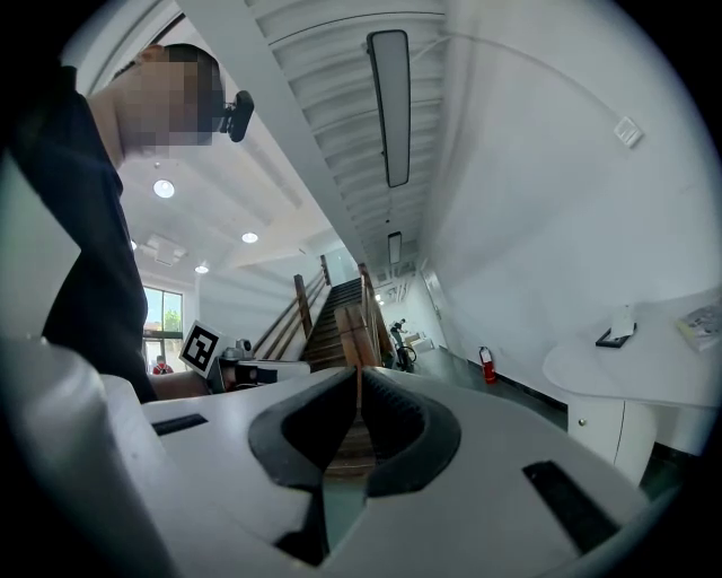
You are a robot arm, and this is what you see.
Prompt: Not the pixel distance, the real one: how far is pixel (369, 263) from pixel (210, 288) in centimeters? Digits only.
Response: 267

Prompt: I want the one farther from the camera, pixel (360, 261) or pixel (210, 288).
Response: pixel (360, 261)

Prompt: Camera distance of pixel (387, 312) in centimeters? Digits only.
Response: 562

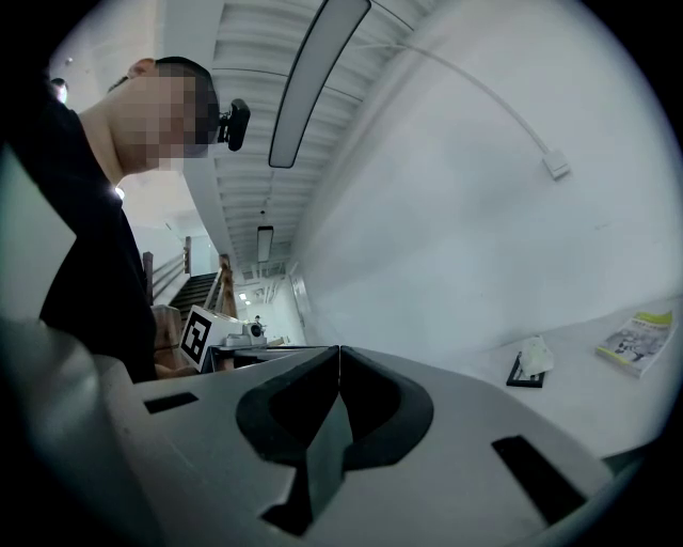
Prompt: Not the pixel distance, the real one: how far is pixel (302, 162) from pixel (321, 124) in centimeters? Digits only.
Response: 44

Prompt: I want the one farther from the camera, pixel (425, 334) or pixel (334, 152).
Response: pixel (334, 152)

Prompt: Camera distance of pixel (223, 182) in centimeters? Digits only.
Response: 126

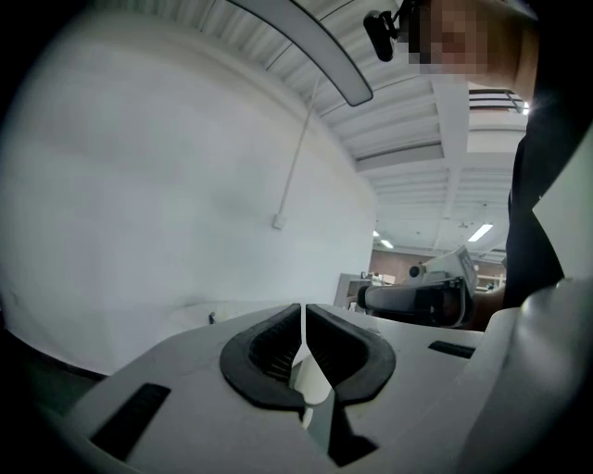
Prompt: Not the pixel distance, the real one: how far is pixel (354, 308) from pixel (347, 179) in centimeters? Digits only.
Response: 180

Prompt: I want the one farther from the camera, pixel (354, 308) or pixel (395, 269).
Response: pixel (395, 269)

Prompt: Camera distance of pixel (206, 205) in centimeters? Digits only.
Response: 65

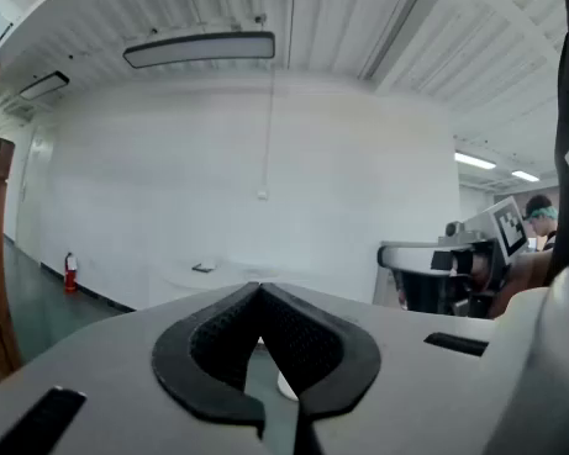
Prompt: Not the pixel distance, the real one: how far is pixel (188, 47) from pixel (98, 253) in centimeters? Digits only.
Response: 203

Prompt: Camera distance of pixel (98, 253) in centimeters? Digits only.
Response: 134

